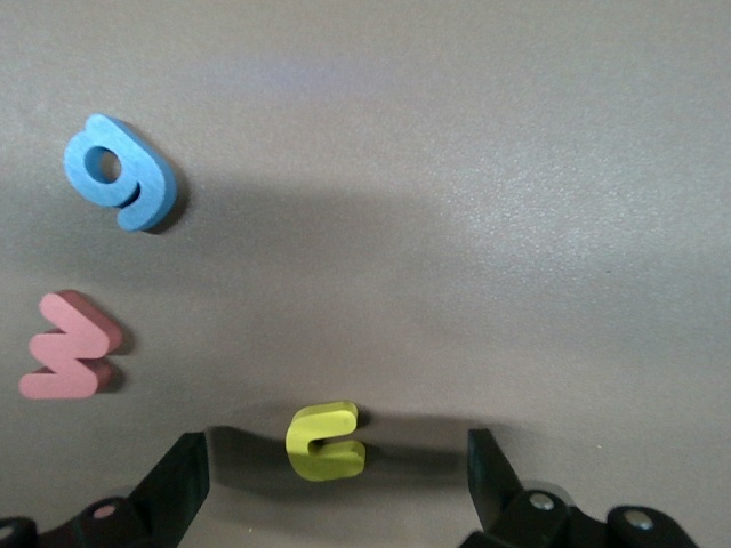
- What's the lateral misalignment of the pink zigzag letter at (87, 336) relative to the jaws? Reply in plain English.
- Lining my fingers up with the pink zigzag letter at (87, 336) takes a sideways move of 7.8 centimeters to the left.
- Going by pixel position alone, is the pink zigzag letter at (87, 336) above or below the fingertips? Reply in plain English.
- The pink zigzag letter at (87, 336) appears above the fingertips in the image.
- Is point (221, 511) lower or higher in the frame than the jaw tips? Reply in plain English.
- In the frame, point (221, 511) appears lower than the jaw tips.
